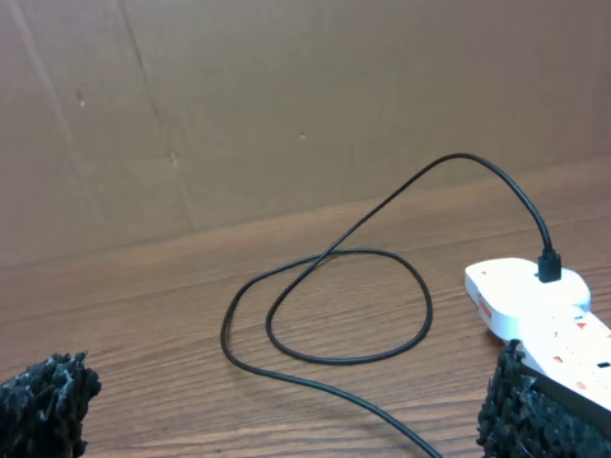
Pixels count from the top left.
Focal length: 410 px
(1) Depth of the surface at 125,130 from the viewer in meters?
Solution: It's about 0.577 meters away.
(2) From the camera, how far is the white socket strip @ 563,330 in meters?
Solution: I'd say 0.297 meters.
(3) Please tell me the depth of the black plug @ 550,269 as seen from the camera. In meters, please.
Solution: Around 0.293 meters.
